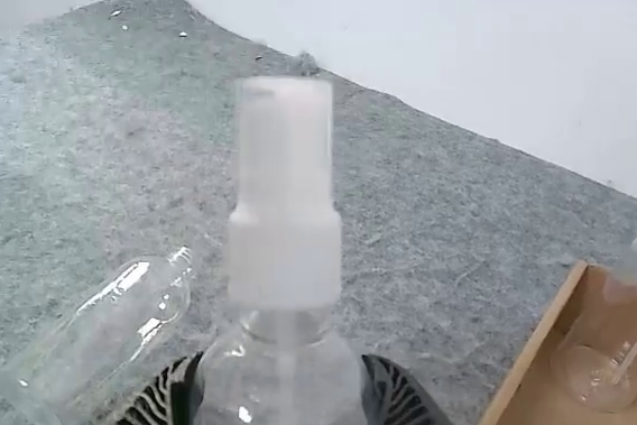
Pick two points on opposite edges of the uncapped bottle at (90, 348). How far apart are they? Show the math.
Real span ~ 12.6 cm
Opposite edges: (25, 414), (190, 249)
Span in pixels = sqrt((190 - 25)**2 + (414 - 249)**2) = 233 px
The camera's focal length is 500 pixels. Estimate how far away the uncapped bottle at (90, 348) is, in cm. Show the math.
Distance = focal length * real span / span in pixels = 500 * 12.6 / 233 = 27.0 cm
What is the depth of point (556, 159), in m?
0.41
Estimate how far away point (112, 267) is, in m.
0.30
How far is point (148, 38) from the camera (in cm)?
53.1
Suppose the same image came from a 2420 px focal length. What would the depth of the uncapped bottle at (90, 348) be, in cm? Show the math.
Distance = focal length * real span / span in pixels = 2420 * 12.6 / 233 = 130.9 cm
